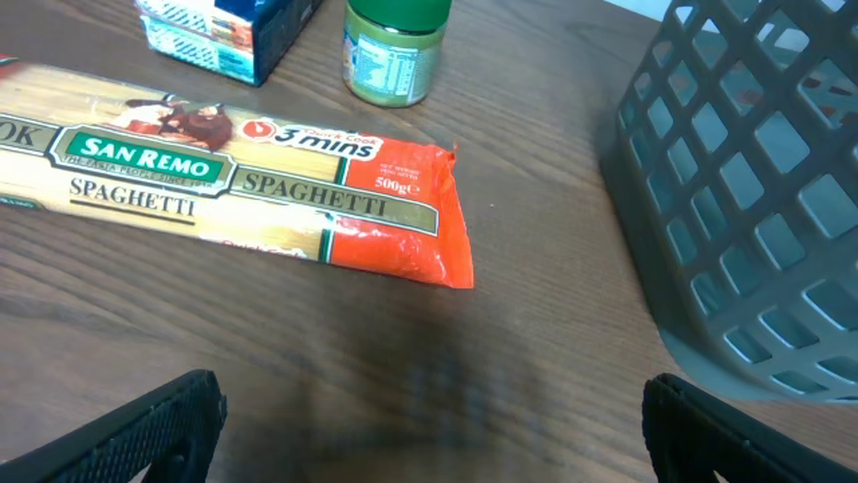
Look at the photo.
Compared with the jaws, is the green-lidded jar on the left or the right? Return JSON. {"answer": "left"}
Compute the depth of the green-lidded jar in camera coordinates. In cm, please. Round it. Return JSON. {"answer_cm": 26}
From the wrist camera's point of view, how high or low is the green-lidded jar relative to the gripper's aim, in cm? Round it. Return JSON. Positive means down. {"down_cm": -7}
